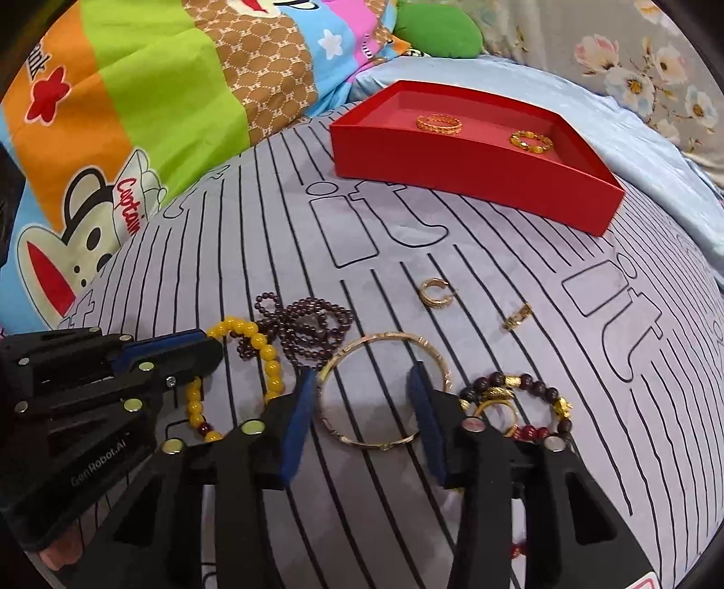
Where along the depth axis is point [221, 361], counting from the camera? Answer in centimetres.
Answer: 13.5 cm.
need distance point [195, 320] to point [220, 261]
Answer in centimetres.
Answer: 4.8 cm.
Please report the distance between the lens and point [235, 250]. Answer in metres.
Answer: 0.181 m.
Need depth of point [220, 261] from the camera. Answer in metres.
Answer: 0.177 m.
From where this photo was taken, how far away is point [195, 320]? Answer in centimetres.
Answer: 15.1 cm.
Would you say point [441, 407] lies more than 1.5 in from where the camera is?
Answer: Yes.
